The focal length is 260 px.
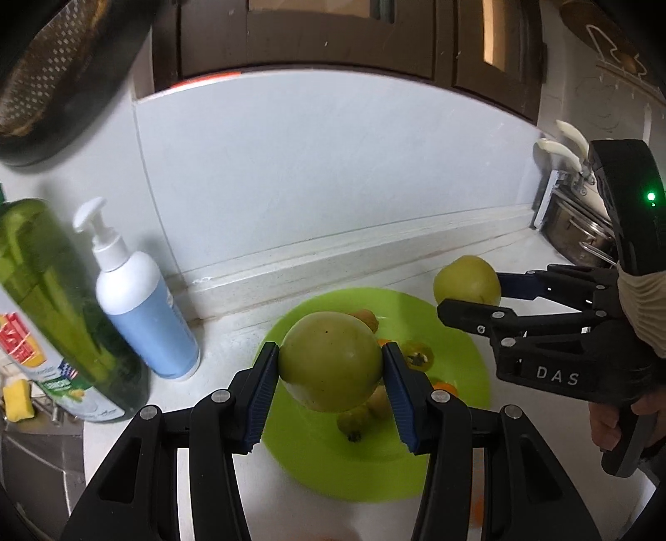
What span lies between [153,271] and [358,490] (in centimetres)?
22.0

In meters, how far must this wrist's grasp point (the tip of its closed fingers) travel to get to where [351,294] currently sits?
0.157

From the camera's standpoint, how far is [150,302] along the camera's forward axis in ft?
0.505

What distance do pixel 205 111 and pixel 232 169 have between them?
6.2cm

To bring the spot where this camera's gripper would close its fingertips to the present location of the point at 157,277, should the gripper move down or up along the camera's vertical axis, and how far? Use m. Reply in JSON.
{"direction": "up", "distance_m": 0.038}

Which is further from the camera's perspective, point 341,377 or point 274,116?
point 274,116

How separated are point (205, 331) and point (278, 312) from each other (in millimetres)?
90

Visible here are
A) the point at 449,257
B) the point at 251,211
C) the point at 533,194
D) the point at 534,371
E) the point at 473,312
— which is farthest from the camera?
the point at 533,194

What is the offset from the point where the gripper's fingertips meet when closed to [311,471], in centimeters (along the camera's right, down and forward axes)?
(-1.3, 10.3, 1.8)

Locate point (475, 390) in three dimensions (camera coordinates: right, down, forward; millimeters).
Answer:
(134, 100, 193)

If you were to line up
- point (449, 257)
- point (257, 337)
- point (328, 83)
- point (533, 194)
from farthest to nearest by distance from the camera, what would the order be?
1. point (533, 194)
2. point (449, 257)
3. point (257, 337)
4. point (328, 83)

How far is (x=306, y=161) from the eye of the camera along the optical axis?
0.752 feet

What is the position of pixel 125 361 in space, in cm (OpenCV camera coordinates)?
(-18.7, 7.2, 17.0)

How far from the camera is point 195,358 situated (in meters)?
0.216

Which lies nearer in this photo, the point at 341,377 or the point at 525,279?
the point at 341,377

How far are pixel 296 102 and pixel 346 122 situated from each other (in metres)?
0.055

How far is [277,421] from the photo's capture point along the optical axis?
0.589ft

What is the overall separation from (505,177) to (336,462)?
501 millimetres

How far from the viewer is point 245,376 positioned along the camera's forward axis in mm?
86

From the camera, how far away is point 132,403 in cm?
16.8

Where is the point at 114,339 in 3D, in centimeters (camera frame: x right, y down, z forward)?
(-19.0, 5.0, 16.2)

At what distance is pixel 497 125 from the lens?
0.281m

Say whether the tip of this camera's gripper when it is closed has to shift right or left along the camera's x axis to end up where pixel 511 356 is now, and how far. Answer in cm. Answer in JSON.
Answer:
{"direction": "right", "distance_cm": 7.6}

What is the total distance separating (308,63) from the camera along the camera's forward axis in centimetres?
21.2

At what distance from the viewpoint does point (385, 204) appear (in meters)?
0.301

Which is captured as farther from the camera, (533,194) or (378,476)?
(533,194)

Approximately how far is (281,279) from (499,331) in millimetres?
232
